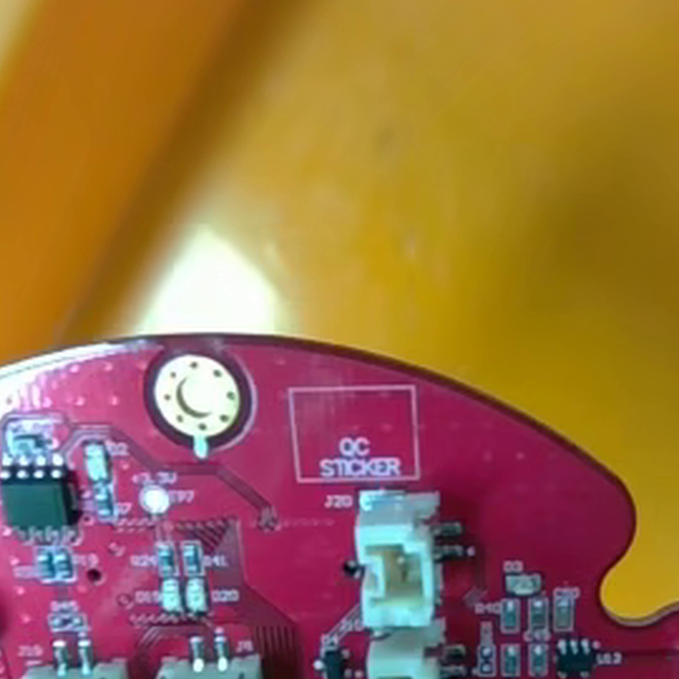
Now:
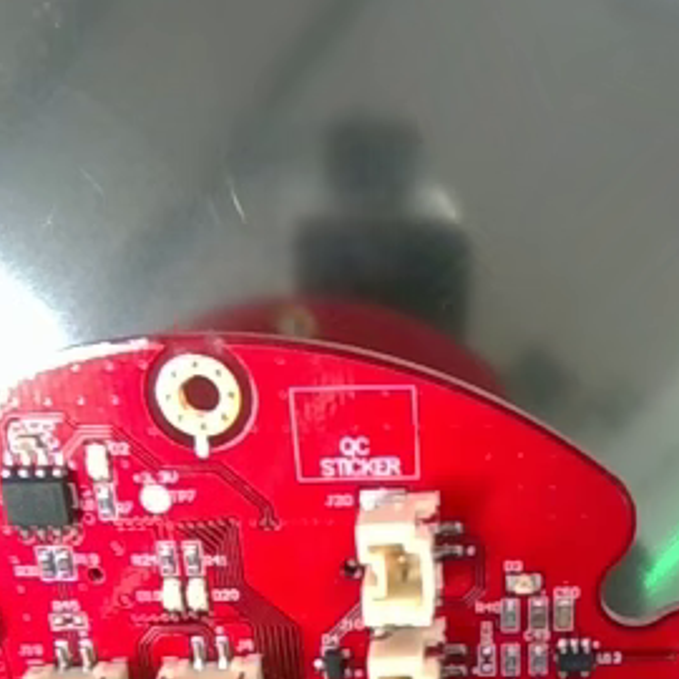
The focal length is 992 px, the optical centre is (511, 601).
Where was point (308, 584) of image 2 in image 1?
moved
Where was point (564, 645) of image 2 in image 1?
moved
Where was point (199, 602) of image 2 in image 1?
moved
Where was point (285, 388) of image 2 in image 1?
moved
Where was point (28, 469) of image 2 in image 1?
moved
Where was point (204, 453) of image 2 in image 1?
moved
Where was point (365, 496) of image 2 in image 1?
moved
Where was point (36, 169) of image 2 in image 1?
out of view
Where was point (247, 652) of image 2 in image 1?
moved
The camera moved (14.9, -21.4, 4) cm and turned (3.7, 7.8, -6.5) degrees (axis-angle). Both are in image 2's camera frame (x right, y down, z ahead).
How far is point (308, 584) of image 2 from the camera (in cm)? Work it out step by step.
Same point in image 1: it moved, so can't triangulate
Depth by eye: about 9.2 cm
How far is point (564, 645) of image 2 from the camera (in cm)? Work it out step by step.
Same point in image 1: it moved, so can't triangulate
Depth by eye: about 9.6 cm
